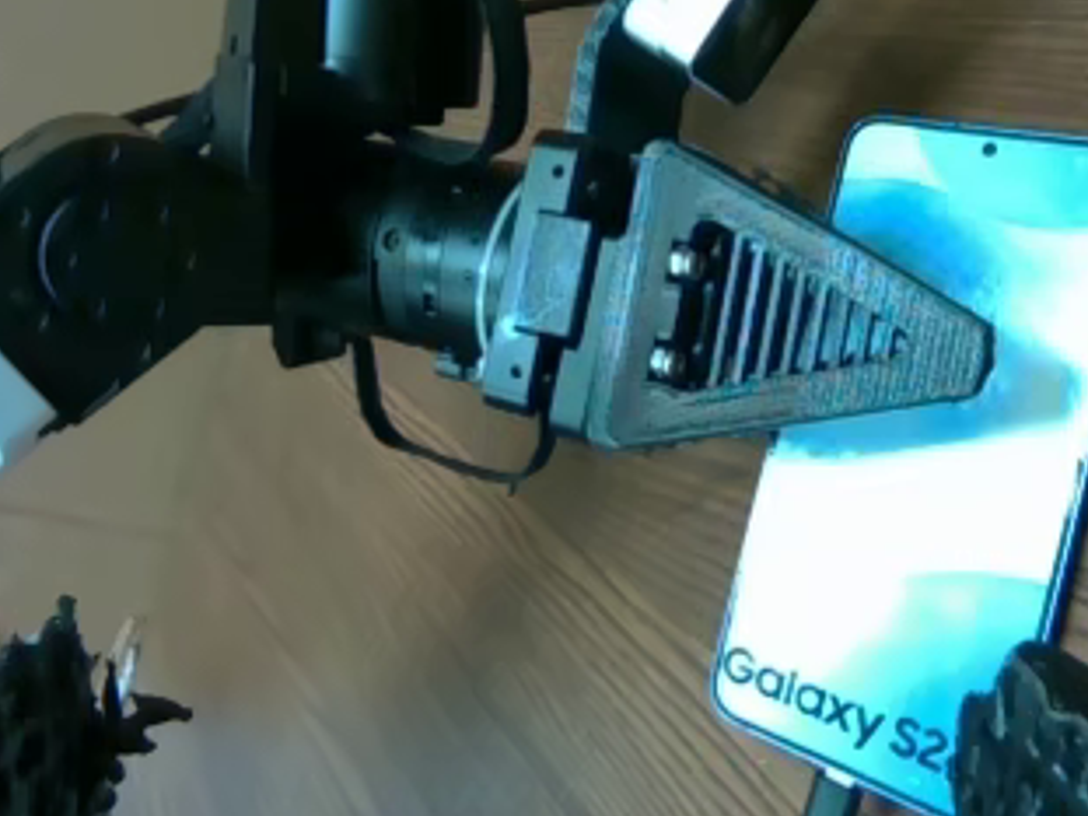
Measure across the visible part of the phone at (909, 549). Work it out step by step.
Real span ≈ 16.6 cm
Endpoints: (851, 778), (1017, 131)
Apparent span = √((1017 − 851)² + (778 − 131)²) = 668 px
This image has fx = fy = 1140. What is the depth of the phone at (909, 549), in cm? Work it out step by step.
Distance from the camera = focal length × real span / apparent span = 1140 × 16.6 / 668 = 28.3 cm
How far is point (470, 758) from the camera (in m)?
0.441
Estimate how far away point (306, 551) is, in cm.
63.6
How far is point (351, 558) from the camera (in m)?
0.584
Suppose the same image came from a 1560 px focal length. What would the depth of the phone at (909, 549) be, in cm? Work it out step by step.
Distance from the camera = focal length × real span / apparent span = 1560 × 16.6 / 668 = 38.8 cm
